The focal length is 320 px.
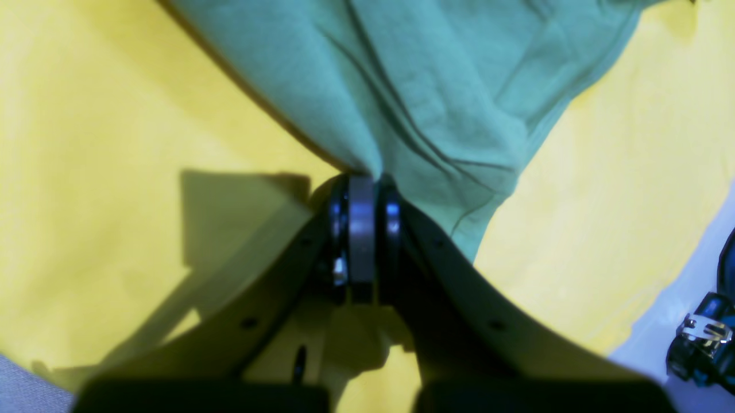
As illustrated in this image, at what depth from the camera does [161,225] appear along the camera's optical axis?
0.328ft

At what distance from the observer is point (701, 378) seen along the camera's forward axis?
0.27m

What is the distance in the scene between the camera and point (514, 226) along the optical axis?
0.523 ft

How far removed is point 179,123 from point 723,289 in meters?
0.48

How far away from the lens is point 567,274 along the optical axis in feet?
0.62

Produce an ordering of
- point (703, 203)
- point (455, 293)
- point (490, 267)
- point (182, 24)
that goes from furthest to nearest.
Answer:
1. point (703, 203)
2. point (490, 267)
3. point (182, 24)
4. point (455, 293)

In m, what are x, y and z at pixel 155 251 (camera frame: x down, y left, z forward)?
(0.014, 0.069, 0.101)

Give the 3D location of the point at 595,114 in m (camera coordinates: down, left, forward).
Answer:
(-0.047, -0.115, 0.158)

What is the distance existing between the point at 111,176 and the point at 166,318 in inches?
1.99

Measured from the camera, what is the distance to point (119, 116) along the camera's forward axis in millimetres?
88

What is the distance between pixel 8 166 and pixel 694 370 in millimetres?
457

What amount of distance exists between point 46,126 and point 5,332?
2.48 inches

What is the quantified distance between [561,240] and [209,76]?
186 mm

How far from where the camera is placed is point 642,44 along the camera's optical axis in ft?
0.51

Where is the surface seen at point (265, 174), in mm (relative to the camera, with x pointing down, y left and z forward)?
(-11, 35, 108)

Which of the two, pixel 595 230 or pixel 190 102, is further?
pixel 595 230

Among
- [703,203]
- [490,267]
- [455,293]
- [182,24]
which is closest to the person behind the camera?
[455,293]

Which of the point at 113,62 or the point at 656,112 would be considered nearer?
the point at 113,62

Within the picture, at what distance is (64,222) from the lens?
0.294 feet

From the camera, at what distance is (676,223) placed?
0.750ft

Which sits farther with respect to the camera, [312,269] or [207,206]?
[207,206]

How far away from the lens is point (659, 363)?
0.29 meters

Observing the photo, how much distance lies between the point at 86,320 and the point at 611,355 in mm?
337
